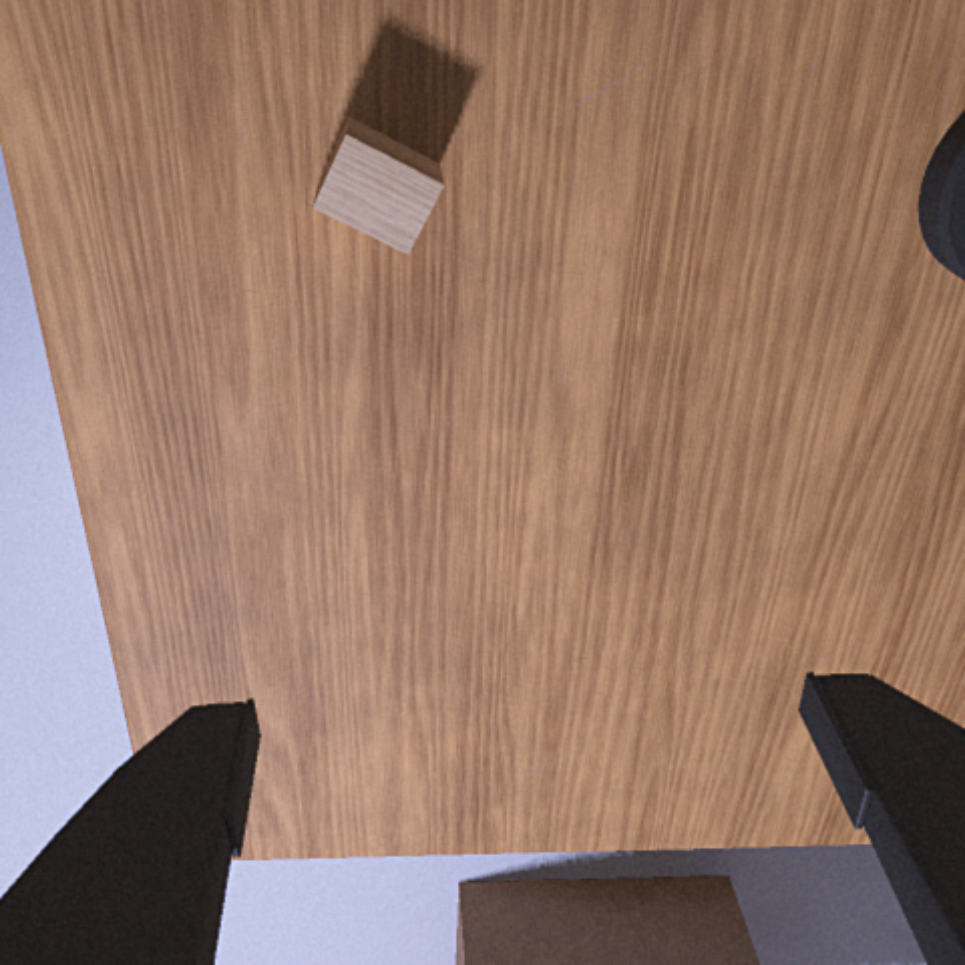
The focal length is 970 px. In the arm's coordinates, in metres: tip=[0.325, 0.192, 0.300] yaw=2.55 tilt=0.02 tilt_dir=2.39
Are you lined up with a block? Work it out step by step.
Block: pixel (378, 185)
Where the gripper would land: (425, 118)
Error right in the picture ≈ -0.020 m
Error up in the picture ≈ -0.017 m
Picture right, in the arm's axes = (cos(yaw), sin(yaw)) = (cos(2.55), sin(2.55)) = (-0.830, 0.558)
Picture up, in the arm's axes = (-sin(yaw), cos(yaw)) = (-0.558, -0.830)
Move = error right × picture right + error up × picture up = -0.020 × (-0.830, 0.558) + (-0.017) × (-0.558, -0.830) = (0.026, 0.003) m
New position = tip + move = (0.325, 0.192) + (0.026, 0.003) = (0.351, 0.195) m
Length of the move = √(0.026² + 0.003²) = 0.026 m
Lined up (within 0.02 m)? 0.026 ≥ 0.02, so no
